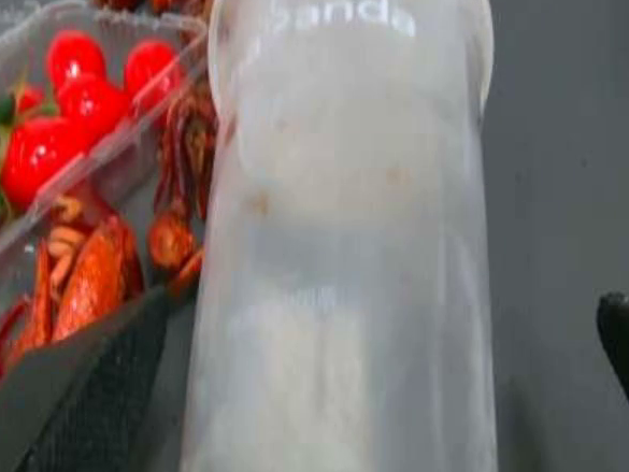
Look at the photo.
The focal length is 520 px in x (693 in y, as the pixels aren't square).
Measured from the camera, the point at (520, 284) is 17.6 centimetres away.
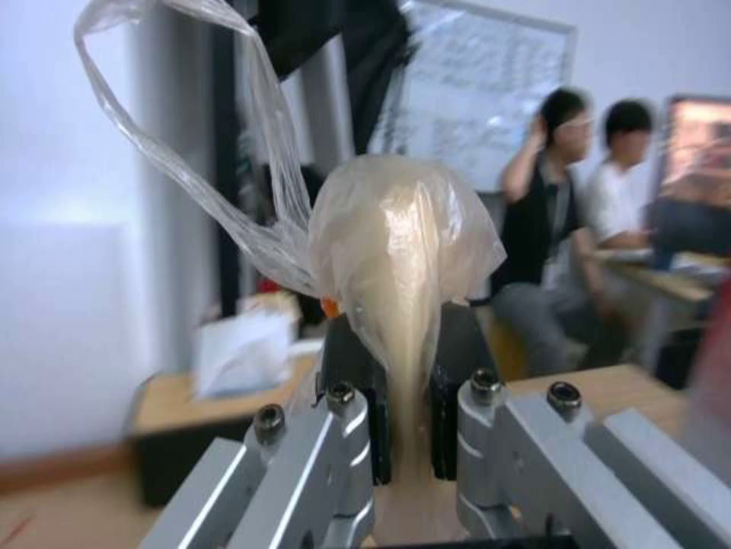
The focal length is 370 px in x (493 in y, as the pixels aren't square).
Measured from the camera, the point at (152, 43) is 41.5 centimetres away.
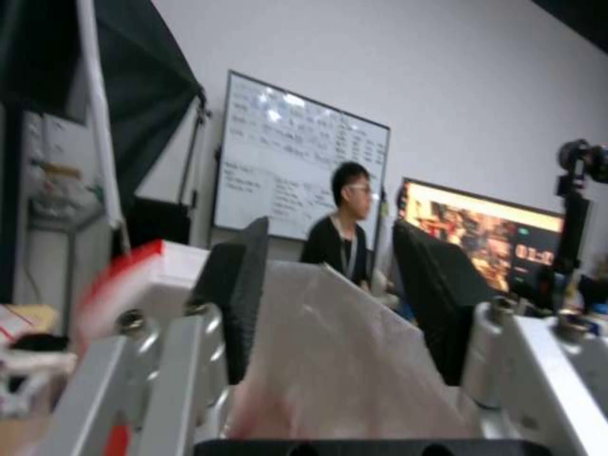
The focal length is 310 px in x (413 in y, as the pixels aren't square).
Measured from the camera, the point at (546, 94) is 371.0 centimetres away.
